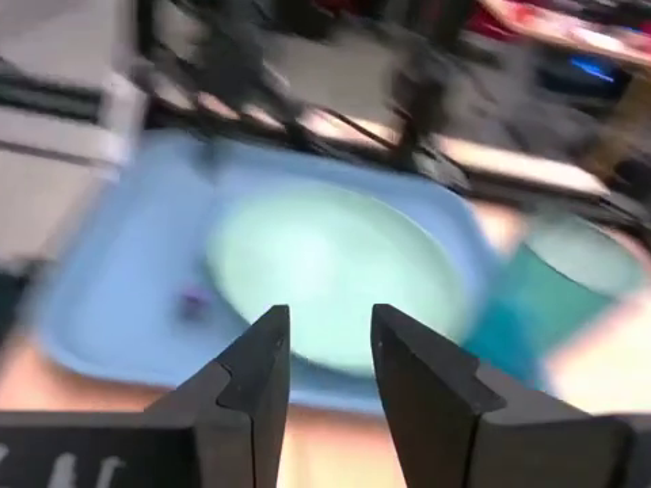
Depth to the spot at pixel column 564, row 248, please. Roughly is fine.
Answer: Its depth is about 36 centimeters.
How far away does the spot at pixel column 171, row 161 sit from the point where this was shot? Roughly is fine.
Answer: 53 centimeters, roughly.
Which is further off, the spot at pixel column 208, row 320 or the spot at pixel column 502, row 46?
Answer: The spot at pixel column 502, row 46 is the farther one.
